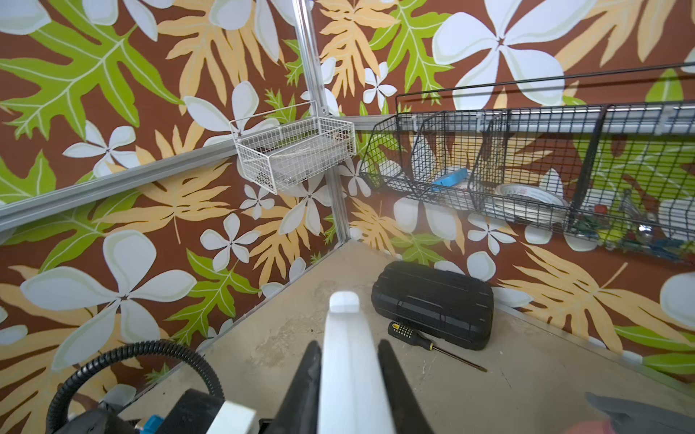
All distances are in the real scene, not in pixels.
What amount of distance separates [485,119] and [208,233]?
640 mm

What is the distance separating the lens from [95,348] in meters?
0.50

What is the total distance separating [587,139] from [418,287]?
0.38 m

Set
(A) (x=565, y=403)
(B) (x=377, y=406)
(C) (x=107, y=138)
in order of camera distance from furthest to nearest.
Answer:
1. (C) (x=107, y=138)
2. (A) (x=565, y=403)
3. (B) (x=377, y=406)

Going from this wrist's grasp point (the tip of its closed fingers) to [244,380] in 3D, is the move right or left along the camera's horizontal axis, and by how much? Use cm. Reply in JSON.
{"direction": "left", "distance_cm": 21.6}

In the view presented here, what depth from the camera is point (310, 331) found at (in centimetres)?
59.2

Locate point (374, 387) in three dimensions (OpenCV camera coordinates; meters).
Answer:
(0.008, 0.043, 0.066)

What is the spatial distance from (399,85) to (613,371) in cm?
63.2

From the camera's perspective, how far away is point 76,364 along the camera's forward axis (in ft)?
1.58

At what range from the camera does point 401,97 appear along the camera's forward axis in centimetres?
54.4

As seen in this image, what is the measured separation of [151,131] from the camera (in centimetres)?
48.2

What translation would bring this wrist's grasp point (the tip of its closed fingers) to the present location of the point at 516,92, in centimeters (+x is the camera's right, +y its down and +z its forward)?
(27.9, -24.1, 30.4)

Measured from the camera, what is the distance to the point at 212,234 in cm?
61.1

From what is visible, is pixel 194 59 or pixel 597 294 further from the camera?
pixel 194 59

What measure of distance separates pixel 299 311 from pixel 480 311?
426mm

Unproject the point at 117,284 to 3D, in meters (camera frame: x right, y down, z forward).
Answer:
(-0.469, 0.130, 0.498)

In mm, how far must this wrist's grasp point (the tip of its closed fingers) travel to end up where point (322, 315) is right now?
565

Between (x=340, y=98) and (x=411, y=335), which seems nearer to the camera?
(x=411, y=335)

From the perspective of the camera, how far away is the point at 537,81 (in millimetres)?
375

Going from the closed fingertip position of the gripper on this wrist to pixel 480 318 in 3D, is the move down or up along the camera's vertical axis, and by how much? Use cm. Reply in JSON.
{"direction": "down", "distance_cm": 13.2}

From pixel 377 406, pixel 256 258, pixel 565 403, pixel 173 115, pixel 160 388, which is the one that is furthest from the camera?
pixel 256 258

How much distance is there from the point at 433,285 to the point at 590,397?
30.2 centimetres

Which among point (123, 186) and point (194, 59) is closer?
point (123, 186)

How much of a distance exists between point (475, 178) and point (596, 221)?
0.681ft

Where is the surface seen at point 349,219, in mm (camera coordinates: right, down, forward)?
(13, 10, 896)

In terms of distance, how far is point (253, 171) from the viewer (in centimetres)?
56.6

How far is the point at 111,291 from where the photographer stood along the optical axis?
19.48 inches
